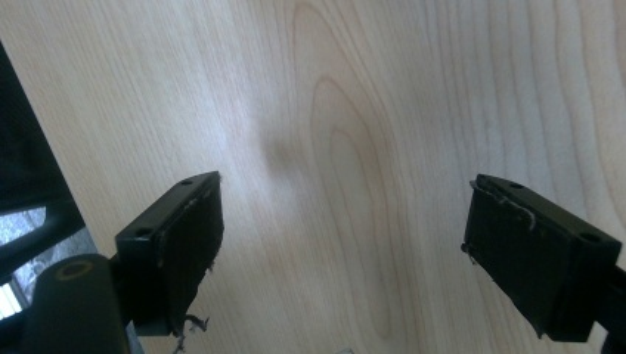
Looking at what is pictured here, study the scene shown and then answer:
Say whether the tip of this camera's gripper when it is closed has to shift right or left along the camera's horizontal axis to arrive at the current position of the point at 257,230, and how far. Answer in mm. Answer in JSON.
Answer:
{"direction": "left", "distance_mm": 34}

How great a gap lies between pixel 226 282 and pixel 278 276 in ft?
0.083

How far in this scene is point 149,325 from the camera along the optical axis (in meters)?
0.068

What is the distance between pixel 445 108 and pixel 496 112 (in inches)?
0.83

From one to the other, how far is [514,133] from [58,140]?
197 mm

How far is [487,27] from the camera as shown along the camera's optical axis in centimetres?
12.4

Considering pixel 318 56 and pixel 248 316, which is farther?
pixel 248 316

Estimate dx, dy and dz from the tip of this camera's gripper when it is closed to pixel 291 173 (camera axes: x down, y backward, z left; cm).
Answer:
(-0.8, -2.8, 1.8)

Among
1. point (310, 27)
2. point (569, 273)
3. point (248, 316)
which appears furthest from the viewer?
point (248, 316)

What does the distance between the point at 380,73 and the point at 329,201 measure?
0.058 meters

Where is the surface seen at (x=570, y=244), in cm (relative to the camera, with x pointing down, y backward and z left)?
(1.4, -6.4, -5.2)

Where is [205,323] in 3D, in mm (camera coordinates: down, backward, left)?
(73, -159, 53)

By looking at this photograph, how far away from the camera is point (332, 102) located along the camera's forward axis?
0.133 meters

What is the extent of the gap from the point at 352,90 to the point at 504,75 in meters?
0.061

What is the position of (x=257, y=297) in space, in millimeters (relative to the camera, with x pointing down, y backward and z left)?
(58, -155, 26)

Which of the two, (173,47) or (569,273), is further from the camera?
(173,47)

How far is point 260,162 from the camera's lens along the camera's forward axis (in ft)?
0.458

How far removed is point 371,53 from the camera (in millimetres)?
128

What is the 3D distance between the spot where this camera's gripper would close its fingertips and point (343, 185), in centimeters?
2.9

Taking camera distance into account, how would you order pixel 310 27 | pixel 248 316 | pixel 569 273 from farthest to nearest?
1. pixel 248 316
2. pixel 310 27
3. pixel 569 273

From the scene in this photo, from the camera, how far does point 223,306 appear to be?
0.157 metres

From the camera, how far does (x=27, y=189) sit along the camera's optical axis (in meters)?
0.262

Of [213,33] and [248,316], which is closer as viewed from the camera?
[213,33]

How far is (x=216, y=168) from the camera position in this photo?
0.141 metres

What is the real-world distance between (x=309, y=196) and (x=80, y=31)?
11.7 centimetres

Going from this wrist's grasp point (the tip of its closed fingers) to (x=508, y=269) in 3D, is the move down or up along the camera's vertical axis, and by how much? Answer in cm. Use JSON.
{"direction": "down", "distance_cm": 1.7}

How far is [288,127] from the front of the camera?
0.445 feet
